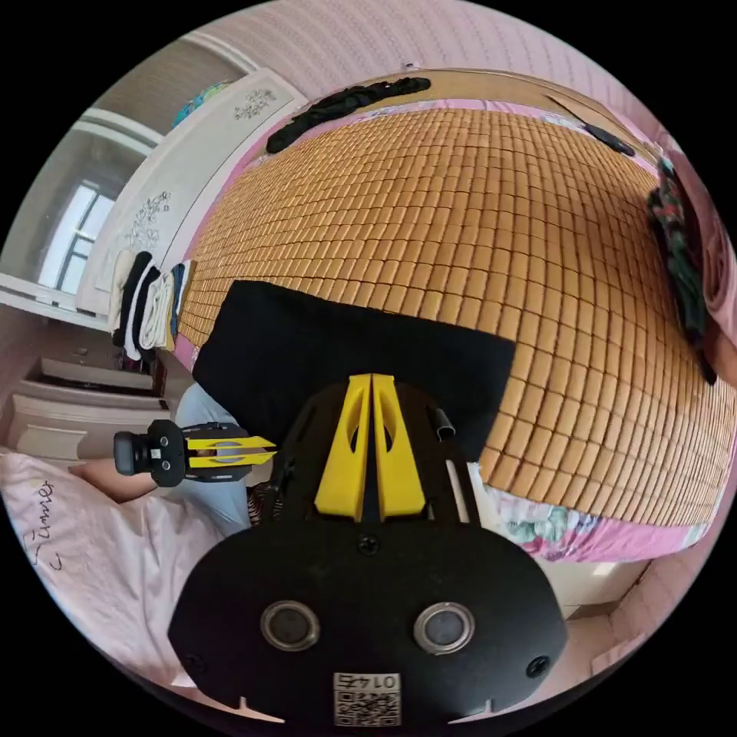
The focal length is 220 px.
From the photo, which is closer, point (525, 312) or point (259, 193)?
point (525, 312)

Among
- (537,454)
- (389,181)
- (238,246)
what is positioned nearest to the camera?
(537,454)

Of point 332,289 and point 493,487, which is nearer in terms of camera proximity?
point 493,487

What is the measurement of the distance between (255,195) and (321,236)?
0.463 m

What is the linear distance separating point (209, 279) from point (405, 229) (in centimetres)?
58.1

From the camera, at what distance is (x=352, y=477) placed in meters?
0.066

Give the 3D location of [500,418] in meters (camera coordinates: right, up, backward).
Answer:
(0.135, -0.044, -0.191)

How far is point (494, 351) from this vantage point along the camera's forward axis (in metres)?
0.199

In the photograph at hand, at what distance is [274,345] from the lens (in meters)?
0.306

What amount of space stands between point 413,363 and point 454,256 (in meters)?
0.145

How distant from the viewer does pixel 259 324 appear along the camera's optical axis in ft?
1.052

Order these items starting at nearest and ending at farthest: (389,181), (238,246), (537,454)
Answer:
1. (537,454)
2. (389,181)
3. (238,246)

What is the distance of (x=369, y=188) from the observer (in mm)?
305

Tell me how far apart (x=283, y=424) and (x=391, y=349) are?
0.185m

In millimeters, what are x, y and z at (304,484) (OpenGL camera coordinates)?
(-20, -35, -63)

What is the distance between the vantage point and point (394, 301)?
0.255 metres

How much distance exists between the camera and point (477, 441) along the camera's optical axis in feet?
0.641

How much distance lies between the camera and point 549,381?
0.567 feet

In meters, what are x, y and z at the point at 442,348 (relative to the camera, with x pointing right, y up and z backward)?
(0.081, 0.029, -0.221)

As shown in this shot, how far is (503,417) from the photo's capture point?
0.190 meters

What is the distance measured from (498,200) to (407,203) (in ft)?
0.456

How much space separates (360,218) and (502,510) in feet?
1.482

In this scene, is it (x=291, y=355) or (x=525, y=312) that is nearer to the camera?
(x=525, y=312)
